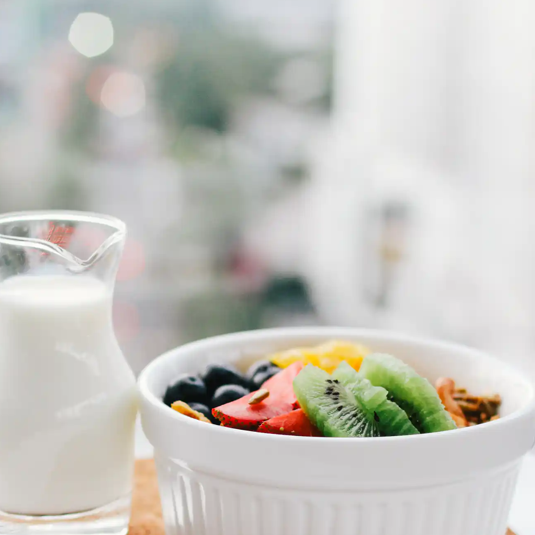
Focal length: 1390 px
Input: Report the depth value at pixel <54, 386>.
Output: roughly 48.0 centimetres
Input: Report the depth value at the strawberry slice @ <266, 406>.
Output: roughly 47.1 centimetres
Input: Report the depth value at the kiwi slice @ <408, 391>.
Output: roughly 45.8 centimetres
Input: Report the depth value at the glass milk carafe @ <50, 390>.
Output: roughly 48.0 centimetres
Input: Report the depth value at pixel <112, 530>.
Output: roughly 49.9 centimetres
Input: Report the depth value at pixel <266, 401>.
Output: roughly 47.4 centimetres
